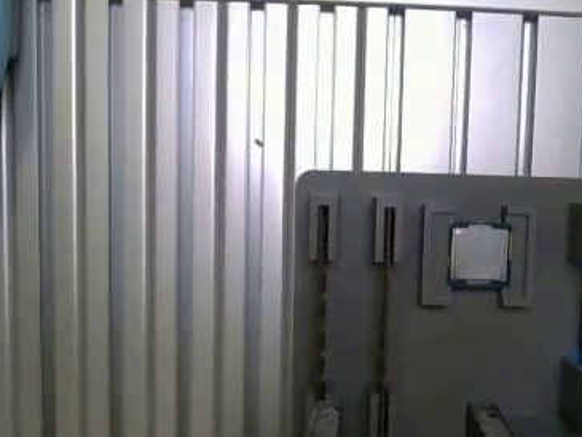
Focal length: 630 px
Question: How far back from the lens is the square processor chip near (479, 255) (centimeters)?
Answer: 34.6cm

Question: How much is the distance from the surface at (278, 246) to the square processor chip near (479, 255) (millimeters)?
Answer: 116mm

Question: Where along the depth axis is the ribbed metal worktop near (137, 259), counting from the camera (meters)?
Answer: 0.377m

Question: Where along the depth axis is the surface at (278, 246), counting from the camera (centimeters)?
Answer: 37.2cm

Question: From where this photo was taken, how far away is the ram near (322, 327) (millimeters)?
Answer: 362mm

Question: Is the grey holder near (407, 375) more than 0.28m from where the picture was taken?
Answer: yes

